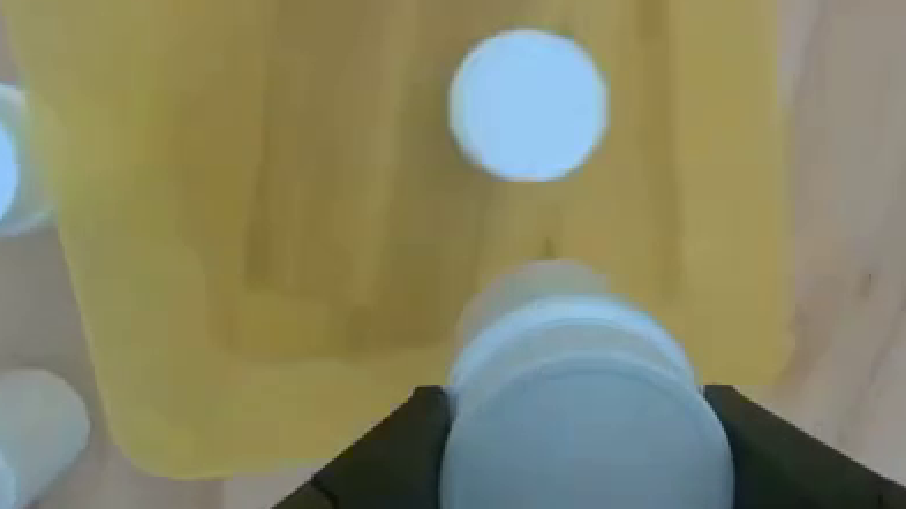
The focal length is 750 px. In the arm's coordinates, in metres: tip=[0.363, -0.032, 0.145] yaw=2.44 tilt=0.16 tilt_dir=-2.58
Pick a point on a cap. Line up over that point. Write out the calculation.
Cap: at (529, 90)
Going straight down, the gripper lands at: (577, 413)
Offset right in the picture: about -0.001 m
Offset up in the picture: about 0.050 m
Picture right, in the arm's axes = (cos(yaw), sin(yaw)) = (cos(2.44), sin(2.44)) = (-0.764, 0.645)
Picture up, in the arm's axes = (-sin(yaw), cos(yaw)) = (-0.645, -0.764)
Move = offset right * picture right + offset up * picture up = -0.001 * (-0.764, 0.645) + 0.050 * (-0.645, -0.764) = (-0.031, -0.039) m
New position = tip + move = (0.363, -0.032) + (-0.031, -0.039) = (0.332, -0.071) m
Length of the move = sqrt((-0.031)^2 + (-0.039)^2) = 0.050 m
Already lined up (within 0.02 m)? 0.050 >= 0.02, so no
